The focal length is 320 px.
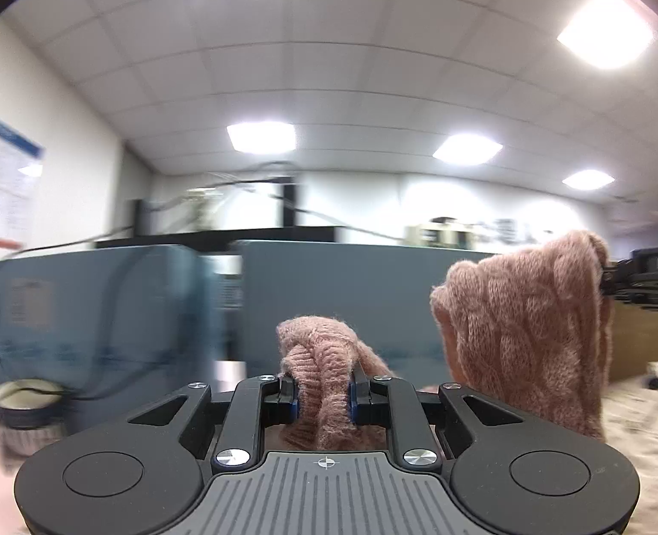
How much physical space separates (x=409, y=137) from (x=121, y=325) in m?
3.52

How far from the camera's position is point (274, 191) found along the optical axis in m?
0.44

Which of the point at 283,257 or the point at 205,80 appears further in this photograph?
the point at 205,80

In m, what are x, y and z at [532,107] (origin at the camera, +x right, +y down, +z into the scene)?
(1.936, -1.567, 2.313)

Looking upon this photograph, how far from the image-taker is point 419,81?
2258mm

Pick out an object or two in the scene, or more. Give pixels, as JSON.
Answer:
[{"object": "pink cable-knit sweater", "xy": [528, 330]}, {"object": "striped round container", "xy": [23, 402]}]

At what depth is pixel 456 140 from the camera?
10.648ft

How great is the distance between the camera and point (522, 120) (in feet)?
8.49

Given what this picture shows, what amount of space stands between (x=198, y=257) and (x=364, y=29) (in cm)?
208.8

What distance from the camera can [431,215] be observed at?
4.22m

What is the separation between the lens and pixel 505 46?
1629mm

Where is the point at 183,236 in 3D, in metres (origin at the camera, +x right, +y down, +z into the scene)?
(-0.198, -0.044, 0.404)

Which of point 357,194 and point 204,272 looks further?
point 357,194

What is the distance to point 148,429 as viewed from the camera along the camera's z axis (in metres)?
0.06

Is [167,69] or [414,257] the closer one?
[414,257]

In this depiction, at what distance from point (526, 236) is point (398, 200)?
2.16 m

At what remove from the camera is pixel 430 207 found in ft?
13.92

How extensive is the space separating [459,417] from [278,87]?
2.83 metres
